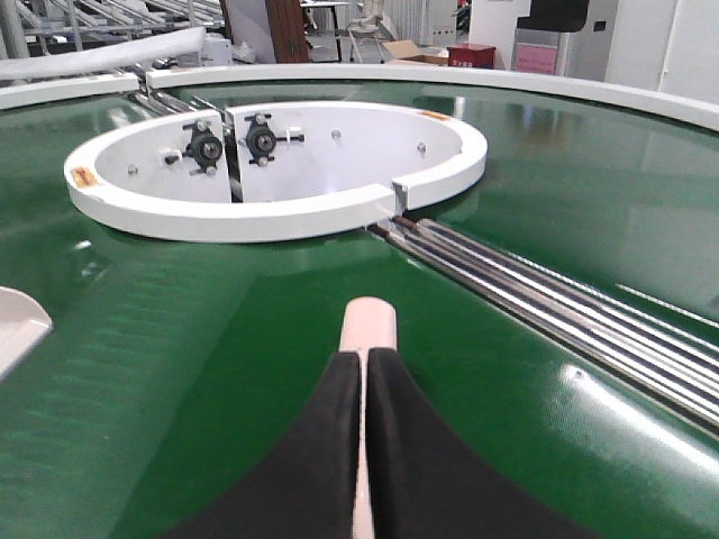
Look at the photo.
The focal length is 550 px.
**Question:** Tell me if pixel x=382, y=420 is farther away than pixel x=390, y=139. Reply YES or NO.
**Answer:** NO

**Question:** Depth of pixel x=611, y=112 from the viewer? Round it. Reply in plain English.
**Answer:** Roughly 1.23 meters.

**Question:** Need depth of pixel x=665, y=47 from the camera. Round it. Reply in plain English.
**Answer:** I'd say 3.04 meters.

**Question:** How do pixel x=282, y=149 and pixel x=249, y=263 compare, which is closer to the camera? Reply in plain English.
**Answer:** Pretty sure it's pixel x=249, y=263.

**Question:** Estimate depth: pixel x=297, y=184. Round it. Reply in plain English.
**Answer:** 1.17 meters.

